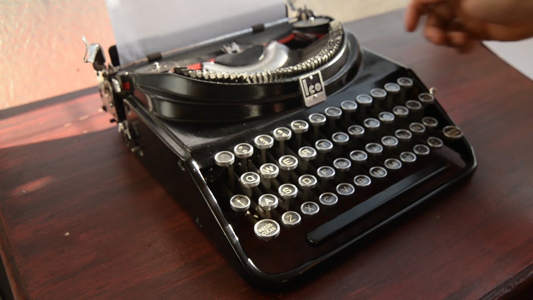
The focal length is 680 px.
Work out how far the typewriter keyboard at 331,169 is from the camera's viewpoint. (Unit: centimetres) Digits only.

51.8

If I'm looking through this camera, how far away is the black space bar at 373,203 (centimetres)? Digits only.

50.4

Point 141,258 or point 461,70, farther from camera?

point 461,70

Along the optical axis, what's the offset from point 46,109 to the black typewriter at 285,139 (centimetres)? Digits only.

-15.8

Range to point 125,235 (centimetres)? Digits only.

50.8

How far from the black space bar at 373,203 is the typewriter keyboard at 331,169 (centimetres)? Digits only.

4.1

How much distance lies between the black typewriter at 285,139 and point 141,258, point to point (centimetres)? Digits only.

13.7

